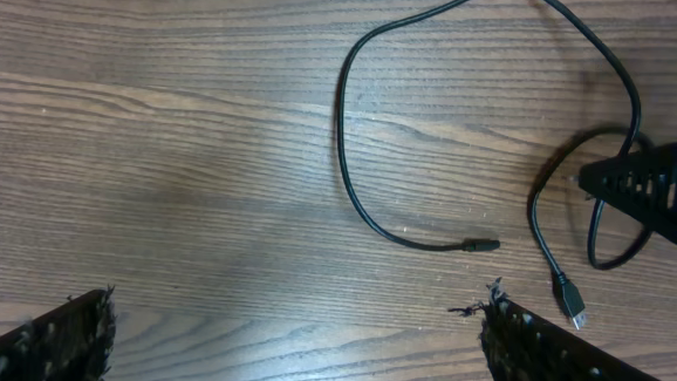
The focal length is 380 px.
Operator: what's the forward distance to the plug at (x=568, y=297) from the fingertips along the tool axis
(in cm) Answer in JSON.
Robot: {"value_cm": 16.0}
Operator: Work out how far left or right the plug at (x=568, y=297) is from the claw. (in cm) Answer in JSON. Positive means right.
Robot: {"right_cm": 21.3}
